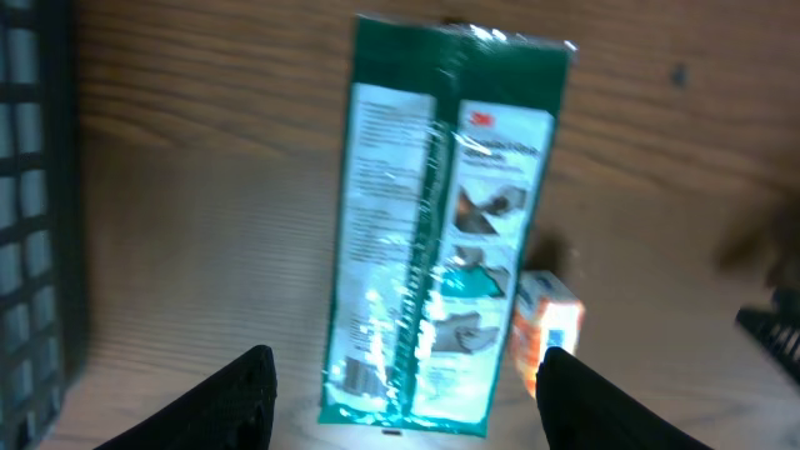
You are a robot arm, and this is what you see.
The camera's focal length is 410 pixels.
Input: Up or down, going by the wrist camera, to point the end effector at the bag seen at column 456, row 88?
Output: up
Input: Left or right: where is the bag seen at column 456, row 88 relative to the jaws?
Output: right
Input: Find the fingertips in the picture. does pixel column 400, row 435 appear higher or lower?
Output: lower
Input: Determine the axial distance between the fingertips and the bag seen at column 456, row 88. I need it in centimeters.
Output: 20.3 cm
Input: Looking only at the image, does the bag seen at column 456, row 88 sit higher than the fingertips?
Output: yes
